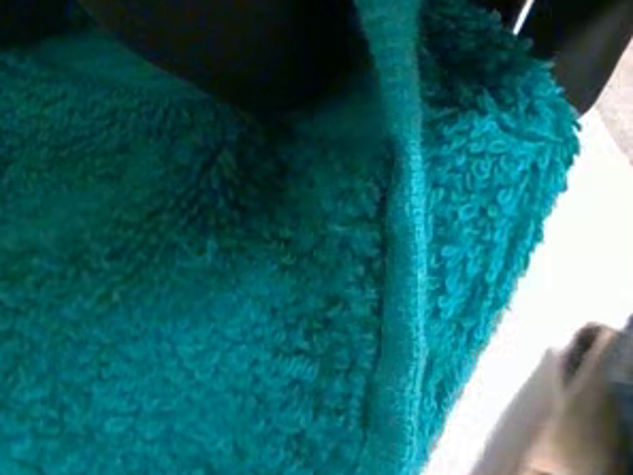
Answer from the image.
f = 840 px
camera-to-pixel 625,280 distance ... 59.2 centimeters
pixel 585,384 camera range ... 37.4 centimeters
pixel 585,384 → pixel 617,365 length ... 2.0 centimeters
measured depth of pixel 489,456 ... 41.3 centimeters
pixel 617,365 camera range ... 36.0 centimeters
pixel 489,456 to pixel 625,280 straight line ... 23.9 centimeters
